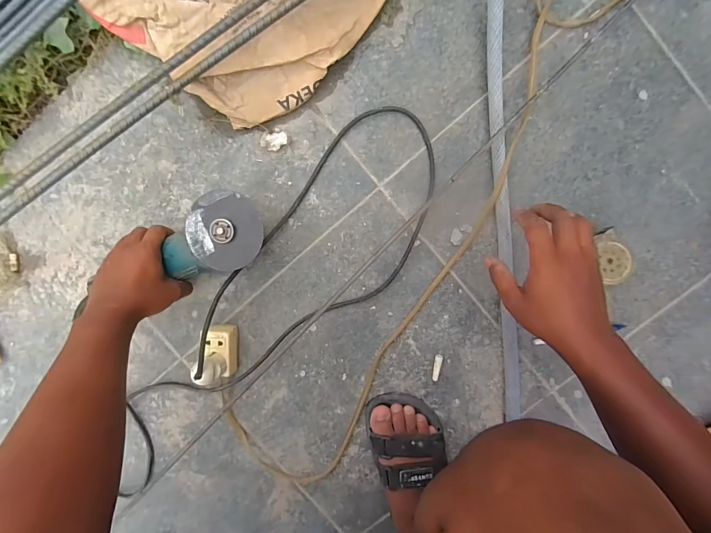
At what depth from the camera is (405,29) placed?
0.442 meters

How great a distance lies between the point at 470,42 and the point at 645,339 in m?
0.490

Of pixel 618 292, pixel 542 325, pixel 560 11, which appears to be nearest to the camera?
pixel 542 325

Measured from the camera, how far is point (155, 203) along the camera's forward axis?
480mm

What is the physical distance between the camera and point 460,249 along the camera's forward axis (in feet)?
1.542

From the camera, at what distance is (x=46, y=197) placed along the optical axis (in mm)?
485

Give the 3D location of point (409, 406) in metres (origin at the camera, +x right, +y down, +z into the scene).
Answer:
(0.080, 0.207, 0.486)

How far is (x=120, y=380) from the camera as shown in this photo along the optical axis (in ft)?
1.075

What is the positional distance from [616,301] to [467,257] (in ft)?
0.748

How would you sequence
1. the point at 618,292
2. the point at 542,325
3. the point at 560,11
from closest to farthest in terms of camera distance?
the point at 542,325 < the point at 560,11 < the point at 618,292

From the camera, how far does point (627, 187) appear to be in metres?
0.449

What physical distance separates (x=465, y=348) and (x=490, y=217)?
0.638 feet

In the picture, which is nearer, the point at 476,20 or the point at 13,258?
the point at 476,20

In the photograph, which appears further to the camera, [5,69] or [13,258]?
[13,258]

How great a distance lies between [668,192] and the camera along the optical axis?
17.64 inches

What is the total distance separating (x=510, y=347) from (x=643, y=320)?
0.632 ft

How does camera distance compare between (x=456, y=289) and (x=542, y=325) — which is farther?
(x=456, y=289)

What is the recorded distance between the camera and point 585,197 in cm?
45.4

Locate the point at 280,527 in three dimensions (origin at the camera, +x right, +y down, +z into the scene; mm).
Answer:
(-121, 421, 530)

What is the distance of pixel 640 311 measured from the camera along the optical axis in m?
0.468

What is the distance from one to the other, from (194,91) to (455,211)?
1.257 feet

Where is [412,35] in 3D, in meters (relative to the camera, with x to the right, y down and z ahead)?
(0.077, -0.312, 0.442)

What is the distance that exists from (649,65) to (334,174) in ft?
1.426
